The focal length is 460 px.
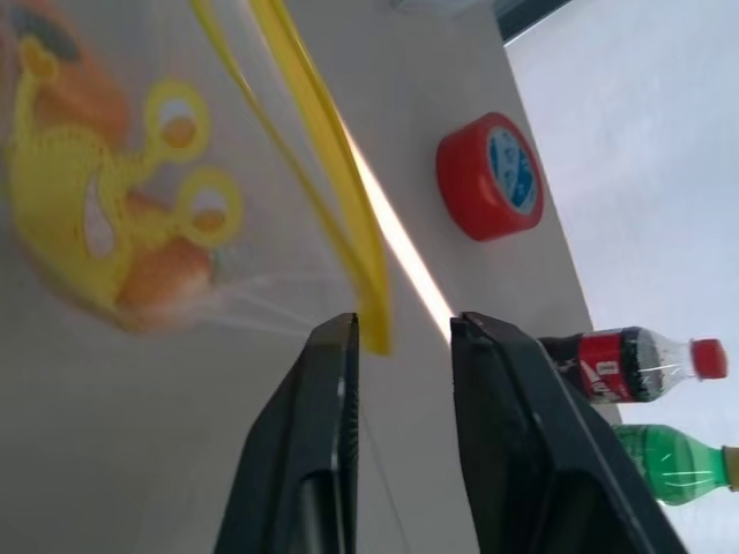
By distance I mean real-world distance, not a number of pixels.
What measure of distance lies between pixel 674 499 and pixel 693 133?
20.69 inches

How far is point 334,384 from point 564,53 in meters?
0.853

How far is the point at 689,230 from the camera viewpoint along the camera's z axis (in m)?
0.661

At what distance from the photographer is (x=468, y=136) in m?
0.411

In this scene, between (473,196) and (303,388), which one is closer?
(303,388)

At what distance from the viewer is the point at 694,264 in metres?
0.666

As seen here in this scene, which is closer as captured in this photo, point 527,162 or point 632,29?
point 527,162

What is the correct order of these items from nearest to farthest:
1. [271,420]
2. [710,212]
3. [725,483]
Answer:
[271,420], [725,483], [710,212]

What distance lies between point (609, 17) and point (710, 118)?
0.722 ft

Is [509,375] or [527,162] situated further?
[527,162]

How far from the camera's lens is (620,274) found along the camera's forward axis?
74.4 centimetres

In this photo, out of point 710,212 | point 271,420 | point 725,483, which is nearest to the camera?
point 271,420

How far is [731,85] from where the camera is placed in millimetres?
604

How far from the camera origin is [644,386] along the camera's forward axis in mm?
361

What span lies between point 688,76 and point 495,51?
0.303m

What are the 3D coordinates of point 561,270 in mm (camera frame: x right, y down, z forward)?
(245, -8, 561)

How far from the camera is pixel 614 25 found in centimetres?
69.1

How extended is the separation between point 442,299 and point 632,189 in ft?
1.659

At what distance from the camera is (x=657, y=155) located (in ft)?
2.212

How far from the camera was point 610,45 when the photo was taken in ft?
2.293

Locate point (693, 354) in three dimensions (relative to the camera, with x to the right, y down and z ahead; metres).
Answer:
(0.254, 0.060, 0.345)

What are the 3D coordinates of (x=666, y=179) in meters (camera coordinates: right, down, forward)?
(0.453, -0.146, 0.671)

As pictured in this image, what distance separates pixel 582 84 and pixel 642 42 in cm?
9.5
